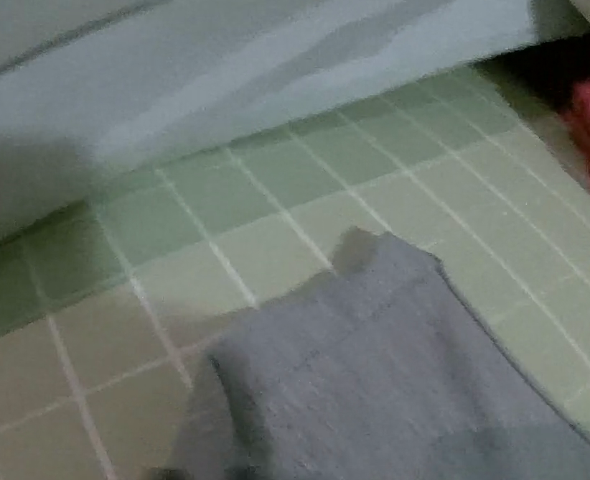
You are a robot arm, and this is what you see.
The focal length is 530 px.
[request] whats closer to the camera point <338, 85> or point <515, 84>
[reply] Point <338, 85>
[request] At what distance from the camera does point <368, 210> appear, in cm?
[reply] Roughly 23.2 centimetres
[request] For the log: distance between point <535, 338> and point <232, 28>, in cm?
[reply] Roughly 16.2 centimetres
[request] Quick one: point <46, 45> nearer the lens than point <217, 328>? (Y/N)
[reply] Y
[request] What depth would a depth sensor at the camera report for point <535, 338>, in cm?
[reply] Roughly 19.2 centimetres
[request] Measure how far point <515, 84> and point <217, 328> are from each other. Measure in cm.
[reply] Roughly 28.3 centimetres
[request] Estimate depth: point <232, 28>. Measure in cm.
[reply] Roughly 18.5 centimetres
